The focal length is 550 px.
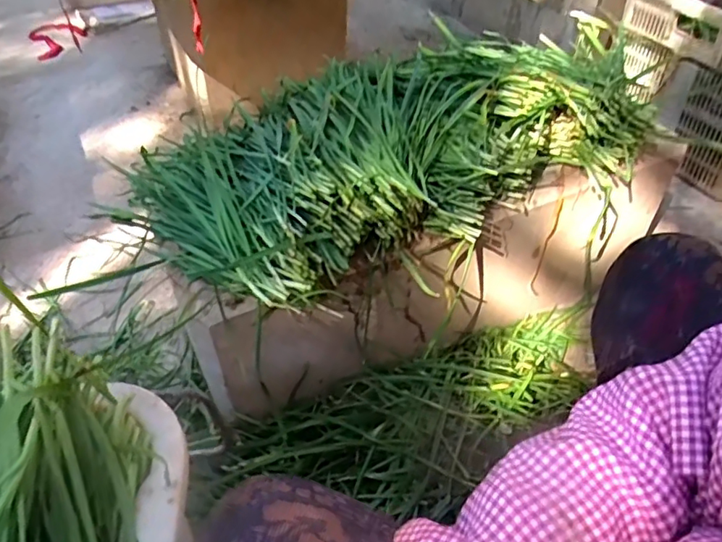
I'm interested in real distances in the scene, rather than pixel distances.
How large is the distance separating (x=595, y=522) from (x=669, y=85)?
1270 millimetres

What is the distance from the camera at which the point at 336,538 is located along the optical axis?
34.2 cm

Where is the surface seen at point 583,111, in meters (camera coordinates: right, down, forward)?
(0.318, -0.229, 0.787)

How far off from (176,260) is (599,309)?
0.468 m

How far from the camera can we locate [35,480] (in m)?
0.362

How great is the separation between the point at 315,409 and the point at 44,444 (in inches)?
17.88

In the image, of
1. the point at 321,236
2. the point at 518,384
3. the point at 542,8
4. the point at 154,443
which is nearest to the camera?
the point at 154,443

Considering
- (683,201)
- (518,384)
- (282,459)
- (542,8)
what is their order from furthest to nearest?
(542,8) → (683,201) → (518,384) → (282,459)

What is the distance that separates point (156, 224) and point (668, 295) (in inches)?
22.93

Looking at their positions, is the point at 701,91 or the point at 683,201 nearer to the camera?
the point at 701,91

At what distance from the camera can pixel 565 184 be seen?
825 millimetres

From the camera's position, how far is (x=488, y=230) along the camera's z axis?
76.5 centimetres

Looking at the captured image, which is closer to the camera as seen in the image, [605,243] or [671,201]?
[605,243]

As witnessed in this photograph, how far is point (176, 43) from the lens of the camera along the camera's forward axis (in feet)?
4.170

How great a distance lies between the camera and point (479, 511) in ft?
1.026

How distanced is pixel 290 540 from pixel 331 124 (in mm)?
508

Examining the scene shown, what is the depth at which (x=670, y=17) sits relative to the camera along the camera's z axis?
1308 millimetres

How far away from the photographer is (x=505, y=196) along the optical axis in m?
0.761

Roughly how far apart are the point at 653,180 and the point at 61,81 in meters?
1.587

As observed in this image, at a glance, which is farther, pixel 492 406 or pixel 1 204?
pixel 1 204

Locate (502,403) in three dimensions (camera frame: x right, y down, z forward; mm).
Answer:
(203, 189, 788)

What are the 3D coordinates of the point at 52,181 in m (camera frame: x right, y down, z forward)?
(-0.716, -0.208, 1.277)

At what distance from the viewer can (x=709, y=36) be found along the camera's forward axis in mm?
1357
